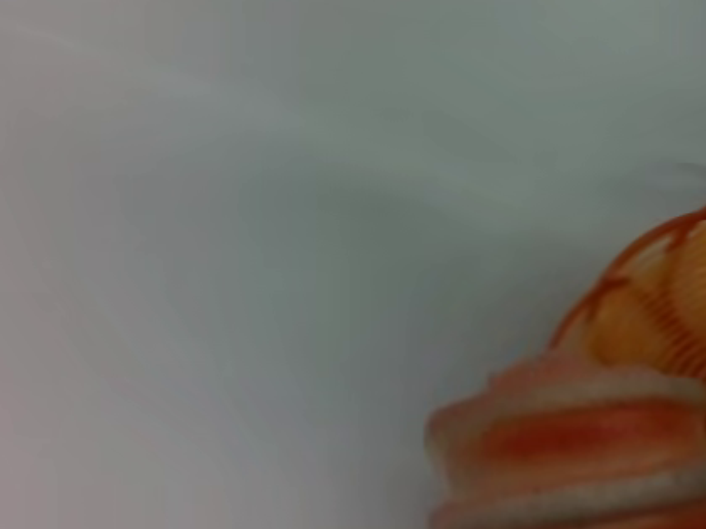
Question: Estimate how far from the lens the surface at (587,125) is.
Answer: 37.6 centimeters

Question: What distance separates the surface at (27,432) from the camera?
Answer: 36.5 centimeters

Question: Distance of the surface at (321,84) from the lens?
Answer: 39.8 centimeters

